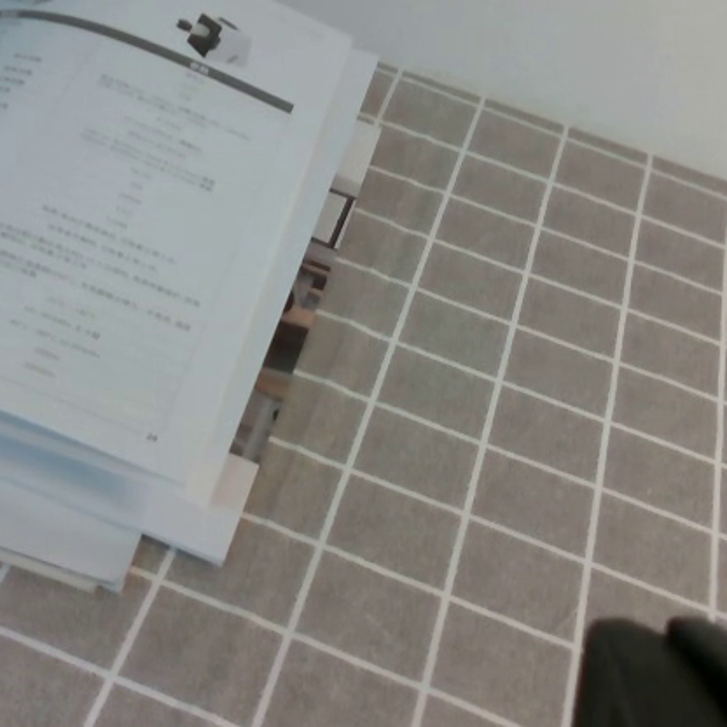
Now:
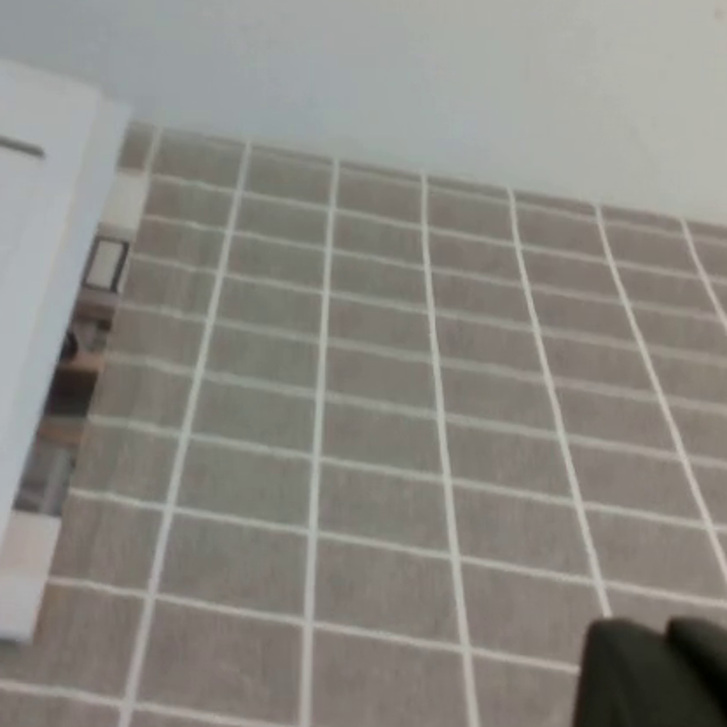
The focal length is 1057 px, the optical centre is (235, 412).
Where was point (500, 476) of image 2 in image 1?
[648, 491]
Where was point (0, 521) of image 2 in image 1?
[216, 469]
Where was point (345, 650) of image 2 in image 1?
[472, 627]
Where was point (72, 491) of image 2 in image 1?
[271, 440]
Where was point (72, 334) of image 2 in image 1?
[292, 292]
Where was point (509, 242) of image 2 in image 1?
[720, 243]
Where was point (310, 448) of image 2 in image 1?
[479, 433]
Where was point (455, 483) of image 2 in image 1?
[605, 492]
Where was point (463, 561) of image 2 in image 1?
[594, 568]
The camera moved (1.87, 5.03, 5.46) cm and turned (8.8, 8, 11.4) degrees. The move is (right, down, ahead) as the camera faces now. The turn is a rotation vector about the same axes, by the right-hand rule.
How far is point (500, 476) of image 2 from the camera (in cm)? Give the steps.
Match in image 1: (648, 491)
Lens distortion: small
Without the rotation = (648, 491) rotated by (-8.8, -8, -11.4) degrees = (515, 582)
Disparity in y = 582 − 476 = 106 px
Pixels from centre = 582 − 412 = 170 px
Depth = (focal length × move down − pixels from centre × move ahead) ÷ disparity = (1057 × 5.03 − 170 × 5.46) ÷ 106 = (5316.71 − 928.2) ÷ 106 = 4388.51 ÷ 106 = 41.4 cm
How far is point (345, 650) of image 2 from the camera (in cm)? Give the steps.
Match in image 1: (472, 627)
Lens distortion: small
Without the rotation = (472, 627) rotated by (-8.8, -8, -11.4) degrees = (382, 756)
Disparity in y = 756 − 650 = 106 px
Pixels from centre = 756 − 412 = 344 px
Depth = (focal length × move down − pixels from centre × move ahead) ÷ disparity = (1057 × 5.03 − 344 × 5.46) ÷ 106 = (5316.71 − 1878.24) ÷ 106 = 3438.47 ÷ 106 = 32.4 cm
